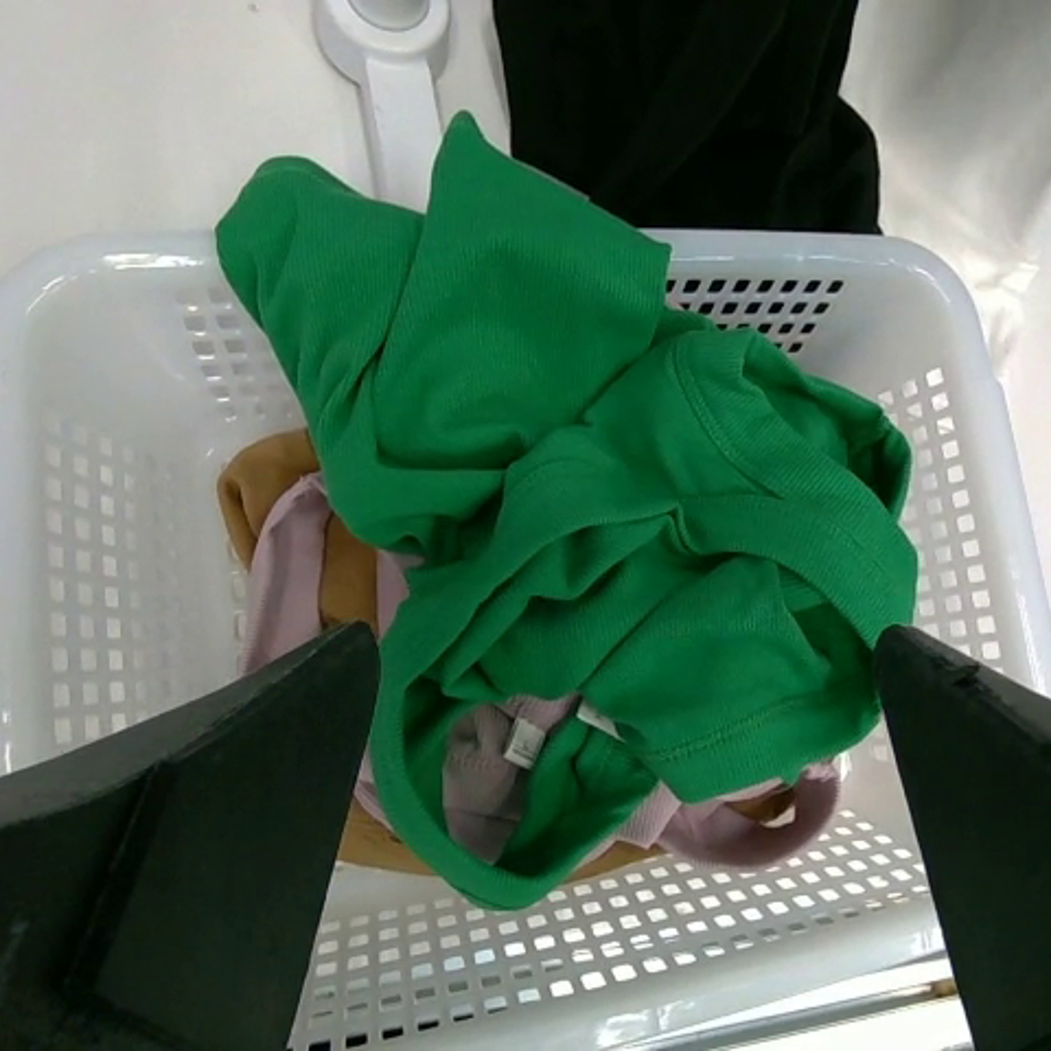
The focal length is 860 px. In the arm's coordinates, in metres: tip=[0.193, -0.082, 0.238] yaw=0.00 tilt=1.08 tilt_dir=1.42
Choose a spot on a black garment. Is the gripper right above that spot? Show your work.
Black garment: at (693, 114)
Where the gripper would land: (527, 668)
Error right in the image: about 0.059 m
Error up in the image: about 0.220 m
Image right, in the arm's axes = (cos(yaw), sin(yaw)) = (cos(0.00), sin(0.00)) = (1.000, 0.000)
Image up, in the arm's axes = (-sin(yaw), cos(yaw)) = (0.000, 1.000)
Move = error right * image right + error up * image up = 0.059 * (1.000, 0.000) + 0.220 * (0.000, 1.000) = (0.059, 0.220) m
New position = tip + move = (0.193, -0.082) + (0.059, 0.220) = (0.252, 0.138) m
Length of the move = sqrt(0.059^2 + 0.220^2) = 0.228 m
Lined up (within 0.02 m)? 0.228 >= 0.02, so no
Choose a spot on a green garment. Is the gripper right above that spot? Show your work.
Green garment: at (649, 513)
Where the gripper would land: (527, 668)
Error right in the image: about 0.036 m
Error up in the image: about 0.050 m
Image right, in the arm's axes = (cos(yaw), sin(yaw)) = (cos(0.00), sin(0.00)) = (1.000, 0.000)
Image up, in the arm's axes = (-sin(yaw), cos(yaw)) = (0.000, 1.000)
Move = error right * image right + error up * image up = 0.036 * (1.000, 0.000) + 0.050 * (0.000, 1.000) = (0.036, 0.050) m
New position = tip + move = (0.193, -0.082) + (0.036, 0.050) = (0.229, -0.032) m
Length of the move = sqrt(0.036^2 + 0.050^2) = 0.062 m
Lined up (within 0.02 m)? 0.062 >= 0.02, so no
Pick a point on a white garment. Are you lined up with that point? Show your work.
White garment: at (984, 97)
Where the gripper would land: (527, 668)
Error right in the image: about 0.229 m
Error up in the image: about 0.296 m
Image right, in the arm's axes = (cos(yaw), sin(yaw)) = (cos(0.00), sin(0.00)) = (1.000, 0.000)
Image up, in the arm's axes = (-sin(yaw), cos(yaw)) = (0.000, 1.000)
Move = error right * image right + error up * image up = 0.229 * (1.000, 0.000) + 0.296 * (0.000, 1.000) = (0.229, 0.296) m
New position = tip + move = (0.193, -0.082) + (0.229, 0.296) = (0.422, 0.214) m
Length of the move = sqrt(0.229^2 + 0.296^2) = 0.374 m
Lined up (within 0.02 m)? 0.374 >= 0.02, so no
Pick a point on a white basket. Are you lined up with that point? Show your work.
White basket: at (128, 373)
Where the gripper would land: (527, 668)
Error right in the image: about -0.136 m
Error up in the image: about 0.099 m
Image right, in the arm's axes = (cos(yaw), sin(yaw)) = (cos(0.00), sin(0.00)) = (1.000, 0.000)
Image up, in the arm's axes = (-sin(yaw), cos(yaw)) = (0.000, 1.000)
Move = error right * image right + error up * image up = -0.136 * (1.000, 0.000) + 0.099 * (0.000, 1.000) = (-0.136, 0.099) m
New position = tip + move = (0.193, -0.082) + (-0.136, 0.099) = (0.057, 0.017) m
Length of the move = sqrt((-0.136)^2 + 0.099^2) = 0.168 m
Lined up (within 0.02 m)? 0.168 >= 0.02, so no
